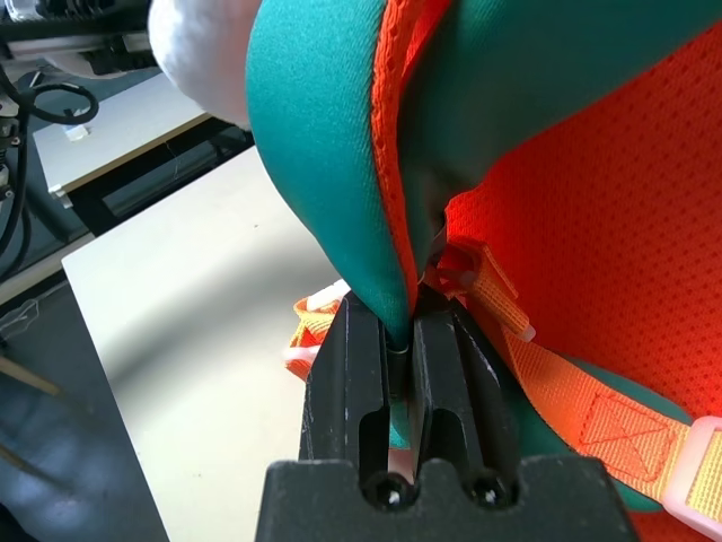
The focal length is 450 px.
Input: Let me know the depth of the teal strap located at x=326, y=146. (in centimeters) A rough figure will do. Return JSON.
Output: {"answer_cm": 8}
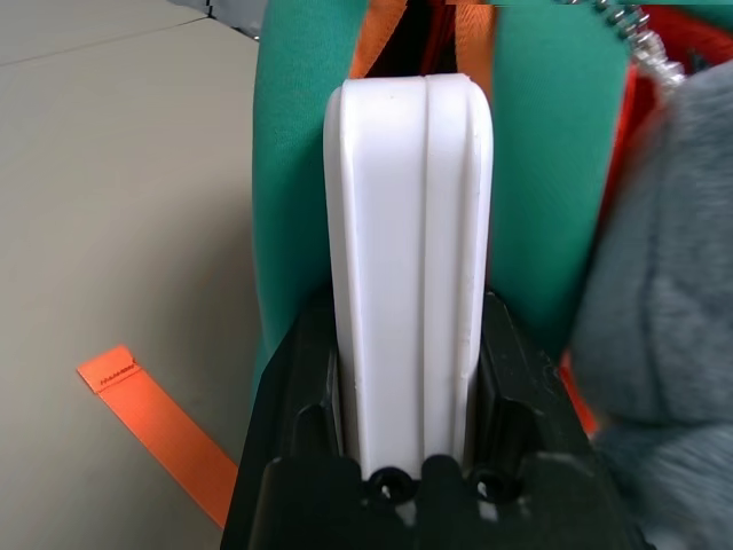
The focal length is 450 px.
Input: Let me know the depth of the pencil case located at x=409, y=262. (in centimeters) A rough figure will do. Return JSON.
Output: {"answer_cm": 8}
